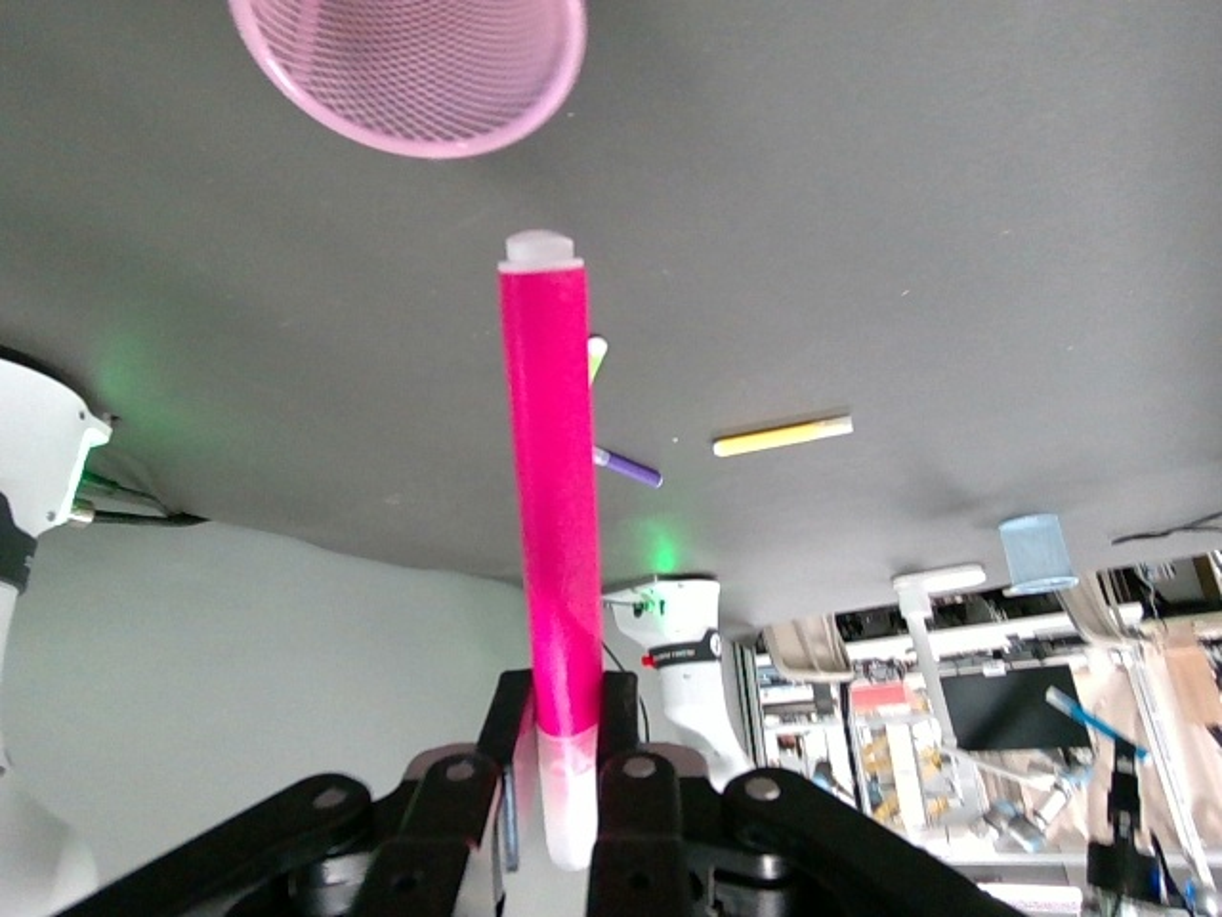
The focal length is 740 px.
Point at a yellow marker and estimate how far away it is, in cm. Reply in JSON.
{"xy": [779, 438], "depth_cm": 70.6}
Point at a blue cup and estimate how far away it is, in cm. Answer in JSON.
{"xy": [1041, 553], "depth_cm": 108.1}
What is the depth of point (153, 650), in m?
0.765
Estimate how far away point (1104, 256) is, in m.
0.475
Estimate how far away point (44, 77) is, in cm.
30.5
